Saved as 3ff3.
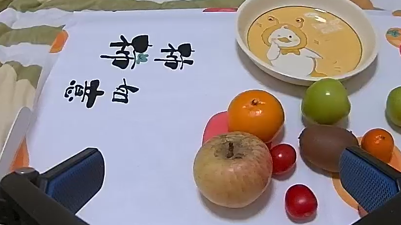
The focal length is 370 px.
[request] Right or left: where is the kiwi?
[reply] right
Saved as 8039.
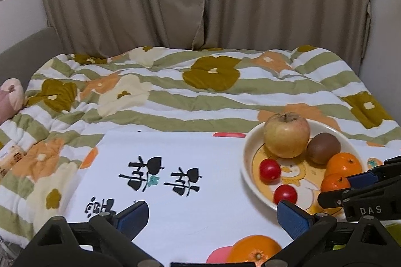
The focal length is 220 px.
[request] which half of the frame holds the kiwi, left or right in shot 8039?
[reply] right
